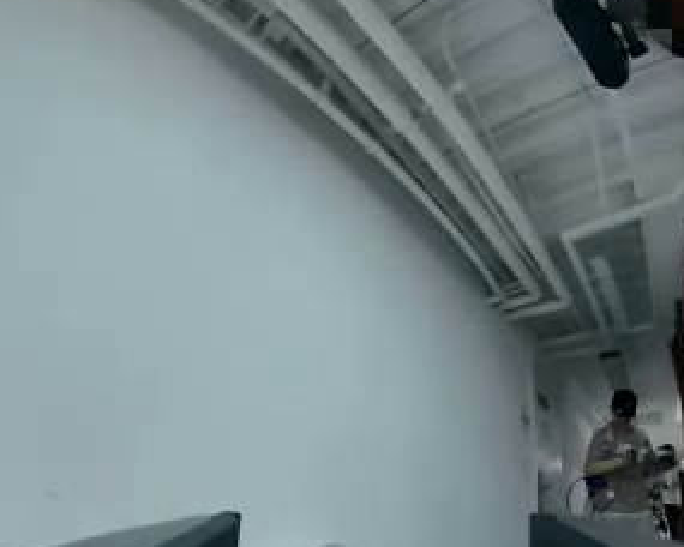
Q: Estimate how far from the lens pixel (322, 121) is. I need it in m. No need to be exact. Just the number.
A: 1.6
Q: Tell me which of pixel (598, 255) and pixel (385, 449) is more distant from the lens.
A: pixel (598, 255)
Q: Depth-wise, which is further back, pixel (382, 418) or pixel (63, 397)?
A: pixel (382, 418)
